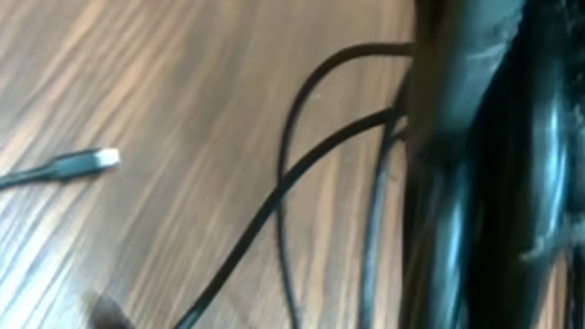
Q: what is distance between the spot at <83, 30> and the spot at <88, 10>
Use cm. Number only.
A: 1.4
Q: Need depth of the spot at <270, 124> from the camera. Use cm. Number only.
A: 37.3
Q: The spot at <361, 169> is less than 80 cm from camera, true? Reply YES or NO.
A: YES.
